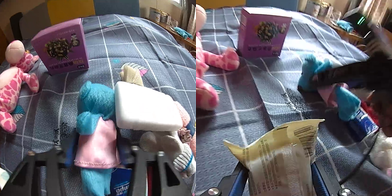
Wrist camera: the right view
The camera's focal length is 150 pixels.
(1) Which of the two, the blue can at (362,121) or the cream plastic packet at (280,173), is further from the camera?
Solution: The blue can, by depth.
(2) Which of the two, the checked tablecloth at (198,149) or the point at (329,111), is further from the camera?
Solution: The point at (329,111), by depth.
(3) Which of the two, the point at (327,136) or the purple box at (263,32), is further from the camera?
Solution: The purple box at (263,32), by depth.
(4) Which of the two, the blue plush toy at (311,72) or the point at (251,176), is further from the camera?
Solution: The blue plush toy at (311,72), by depth.
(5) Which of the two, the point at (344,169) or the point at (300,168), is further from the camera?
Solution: The point at (344,169), by depth.
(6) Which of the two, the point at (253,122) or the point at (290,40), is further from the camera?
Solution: The point at (290,40), by depth.
